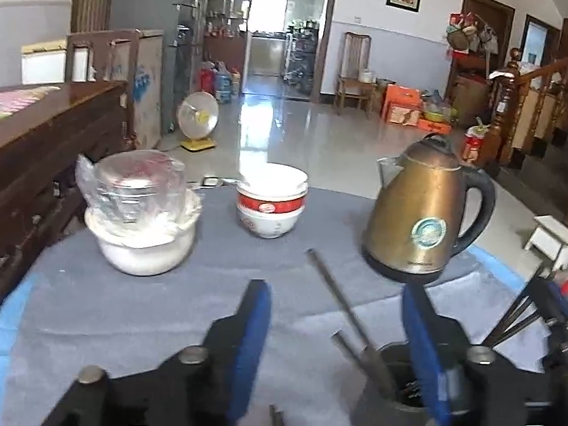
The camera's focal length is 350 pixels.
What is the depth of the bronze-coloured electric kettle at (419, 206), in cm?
55.7
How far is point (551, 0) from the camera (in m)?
4.05
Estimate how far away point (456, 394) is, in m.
0.07
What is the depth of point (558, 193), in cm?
230.7
